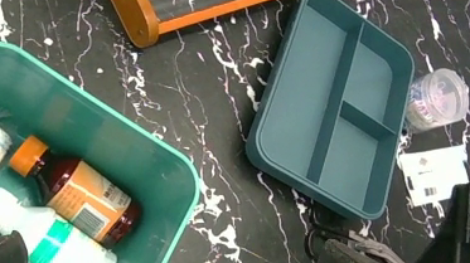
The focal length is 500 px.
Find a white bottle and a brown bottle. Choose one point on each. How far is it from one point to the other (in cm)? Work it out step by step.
White bottle: at (67, 261), depth ≈ 34.1 cm
Brown bottle: at (85, 198), depth ≈ 35.5 cm
Offset across the image ≈ 4.4 cm
Depth offset = 35.5 - 34.1 = 1.4 cm
Total distance = sqrt(offset across the image^2 + depth offset^2) = sqrt(4.4^2 + 1.4^2) = 4.6 cm
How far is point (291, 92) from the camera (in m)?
0.500
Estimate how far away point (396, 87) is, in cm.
55.2
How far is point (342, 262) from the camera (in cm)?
12.6
